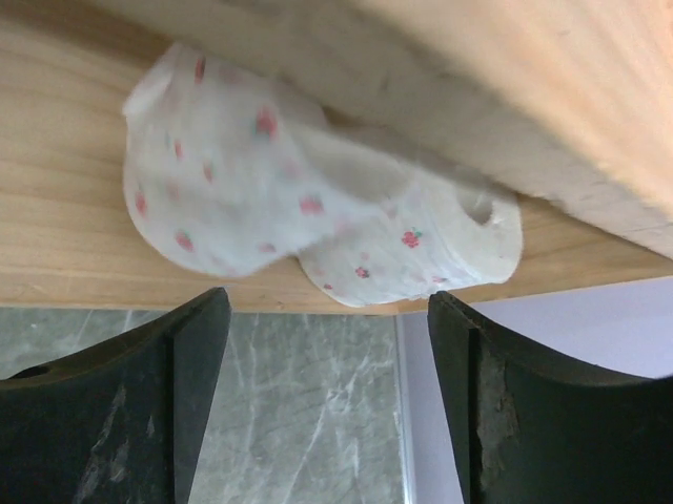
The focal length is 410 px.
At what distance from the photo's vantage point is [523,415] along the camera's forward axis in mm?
77

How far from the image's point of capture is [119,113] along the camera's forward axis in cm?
22.8

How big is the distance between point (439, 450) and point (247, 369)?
0.246 metres

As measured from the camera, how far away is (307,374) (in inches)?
13.85

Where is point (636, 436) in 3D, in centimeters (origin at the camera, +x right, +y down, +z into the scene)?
(3.8, 2.4, 5.3)

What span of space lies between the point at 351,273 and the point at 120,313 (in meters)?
0.153

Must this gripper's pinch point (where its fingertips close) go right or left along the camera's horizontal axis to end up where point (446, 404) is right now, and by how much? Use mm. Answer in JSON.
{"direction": "right", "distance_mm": 35}

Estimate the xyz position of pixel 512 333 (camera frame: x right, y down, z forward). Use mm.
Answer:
(41, 21, 101)

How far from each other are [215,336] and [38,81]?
17.6 cm

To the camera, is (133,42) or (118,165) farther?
(133,42)

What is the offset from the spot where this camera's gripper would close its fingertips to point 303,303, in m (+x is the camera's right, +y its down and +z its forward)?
(-0.025, 0.021, 0.137)

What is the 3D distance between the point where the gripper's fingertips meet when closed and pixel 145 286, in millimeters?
124

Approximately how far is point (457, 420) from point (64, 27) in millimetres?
269

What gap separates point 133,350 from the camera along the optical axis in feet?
0.280

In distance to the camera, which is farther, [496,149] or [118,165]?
[118,165]

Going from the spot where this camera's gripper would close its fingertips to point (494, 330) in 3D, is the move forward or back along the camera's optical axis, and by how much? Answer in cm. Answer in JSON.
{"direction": "back", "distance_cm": 4.6}

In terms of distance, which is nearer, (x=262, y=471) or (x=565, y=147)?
(x=565, y=147)

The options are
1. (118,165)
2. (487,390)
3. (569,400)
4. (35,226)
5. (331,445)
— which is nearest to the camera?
(569,400)

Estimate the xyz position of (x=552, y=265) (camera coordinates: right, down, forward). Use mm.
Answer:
(129, 10, 255)

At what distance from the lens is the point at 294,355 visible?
348 millimetres

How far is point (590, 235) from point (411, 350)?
0.278 m

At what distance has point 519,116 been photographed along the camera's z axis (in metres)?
0.060

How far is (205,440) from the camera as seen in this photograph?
28.5 centimetres

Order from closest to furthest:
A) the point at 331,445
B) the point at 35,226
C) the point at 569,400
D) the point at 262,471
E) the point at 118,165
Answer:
the point at 569,400, the point at 35,226, the point at 118,165, the point at 262,471, the point at 331,445

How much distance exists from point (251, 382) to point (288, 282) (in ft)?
0.309

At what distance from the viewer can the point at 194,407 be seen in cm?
11.2

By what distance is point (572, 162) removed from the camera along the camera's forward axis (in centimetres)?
7.4
